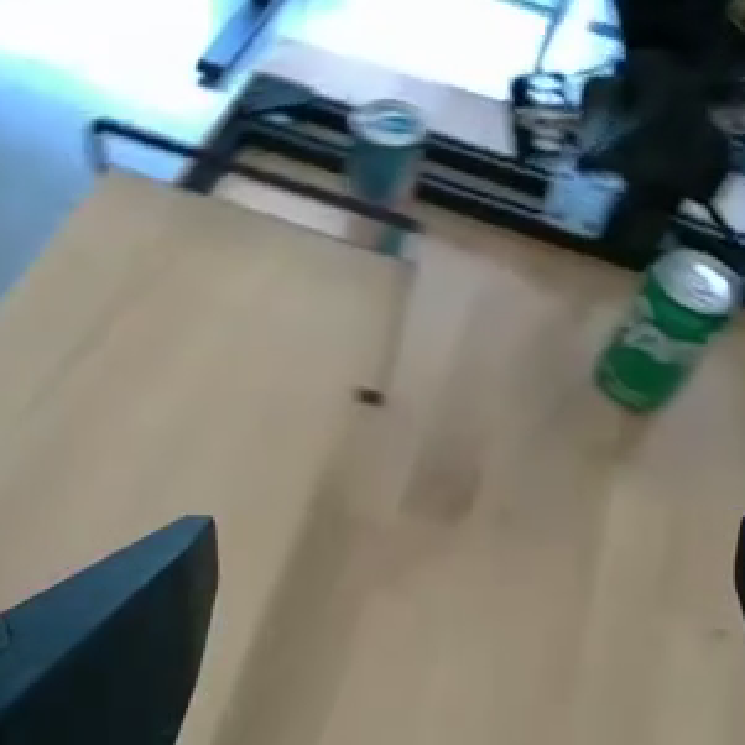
<question>If the arm reached for the image centre instead of the green can seen at 686,303, which way would it be off from the green can seen at 686,303, right or left?</question>
<answer>left</answer>
<question>To set a cup at the far left of the pair in the image, next to which object should it go, the green can seen at 686,303 or the slim can seen at 389,127?</question>
<answer>the slim can</answer>
